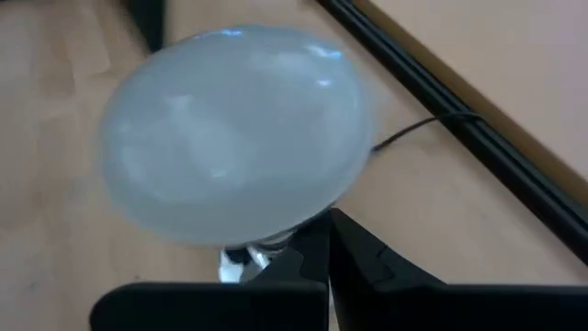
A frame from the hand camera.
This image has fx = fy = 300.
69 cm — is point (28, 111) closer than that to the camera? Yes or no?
Yes.
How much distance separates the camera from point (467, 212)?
26.8 cm.
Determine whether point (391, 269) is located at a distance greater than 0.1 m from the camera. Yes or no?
No.
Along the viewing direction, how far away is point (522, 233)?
25.9 cm.
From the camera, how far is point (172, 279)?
23.2 cm.
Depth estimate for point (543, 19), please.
43.6 cm.
